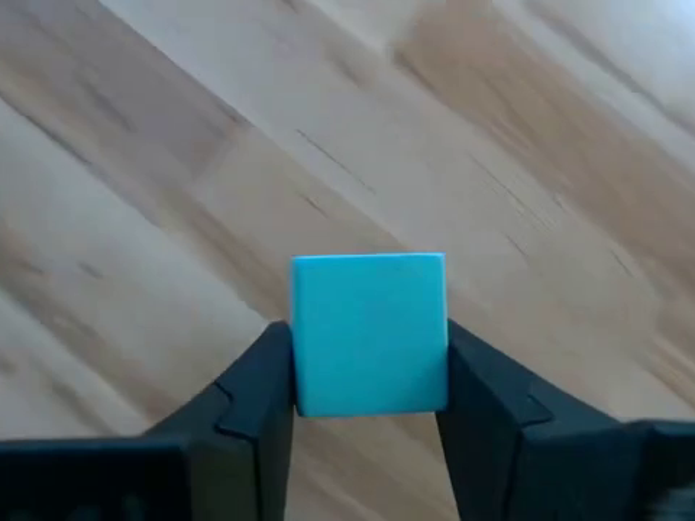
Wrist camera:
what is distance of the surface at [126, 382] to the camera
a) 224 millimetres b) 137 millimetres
b) 137 millimetres
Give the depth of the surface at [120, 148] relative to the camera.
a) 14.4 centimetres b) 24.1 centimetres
a) 14.4 centimetres
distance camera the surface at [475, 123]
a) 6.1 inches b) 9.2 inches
a) 6.1 inches
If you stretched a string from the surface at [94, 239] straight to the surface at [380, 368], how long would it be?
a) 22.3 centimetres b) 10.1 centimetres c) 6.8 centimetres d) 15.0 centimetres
b) 10.1 centimetres
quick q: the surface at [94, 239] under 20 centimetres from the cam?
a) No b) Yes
b) Yes
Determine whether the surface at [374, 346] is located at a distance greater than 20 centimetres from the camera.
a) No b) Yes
a) No
